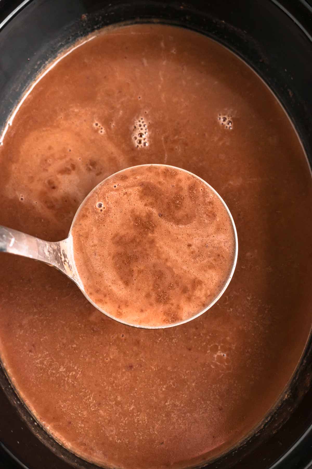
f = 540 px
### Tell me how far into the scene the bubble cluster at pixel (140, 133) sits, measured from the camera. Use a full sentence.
The range from the camera to the bubble cluster at pixel (140, 133) is 336 millimeters.

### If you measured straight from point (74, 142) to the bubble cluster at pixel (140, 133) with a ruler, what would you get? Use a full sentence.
A string stretched from point (74, 142) to the bubble cluster at pixel (140, 133) would measure 42 millimeters.

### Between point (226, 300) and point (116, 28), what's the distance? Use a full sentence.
Taking depth into account, point (226, 300) and point (116, 28) are 188 millimeters apart.

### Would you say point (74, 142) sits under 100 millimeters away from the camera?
nope

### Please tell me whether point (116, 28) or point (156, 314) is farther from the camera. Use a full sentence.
Measured from the camera, the farther of point (116, 28) and point (156, 314) is point (116, 28).

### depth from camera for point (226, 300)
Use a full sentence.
Point (226, 300) is at a depth of 326 millimeters.

